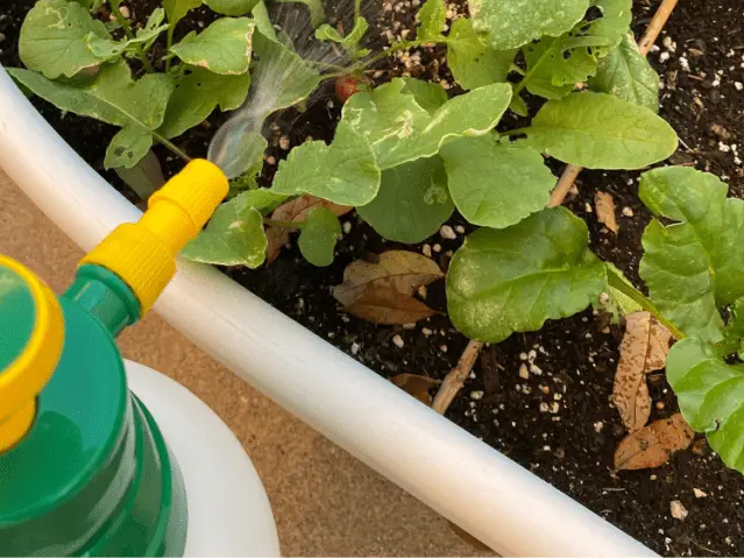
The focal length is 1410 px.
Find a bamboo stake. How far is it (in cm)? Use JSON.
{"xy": [571, 171], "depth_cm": 77.4}
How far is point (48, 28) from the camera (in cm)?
72.2
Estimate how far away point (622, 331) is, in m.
0.753
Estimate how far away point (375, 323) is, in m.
0.747
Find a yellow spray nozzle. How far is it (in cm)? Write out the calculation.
Position in the image: (162, 231)
Opposite edges: (121, 279), (217, 167)
Size in the image = √((217 - 121)² + (279 - 167)²) = 148 px
Real size ≈ 5.6 cm
Depth = focal length × real size / size in the image = 1410 × 5.6 / 148 = 53.4 cm
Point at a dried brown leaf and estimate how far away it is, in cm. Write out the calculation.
Position in the image: (638, 367)
Opposite edges: (628, 430), (649, 312)
Size in the image = √((649 - 628)² + (430 - 312)²) = 120 px
Real size ≈ 6.3 cm
Depth = focal length × real size / size in the image = 1410 × 6.3 / 120 = 74.0 cm
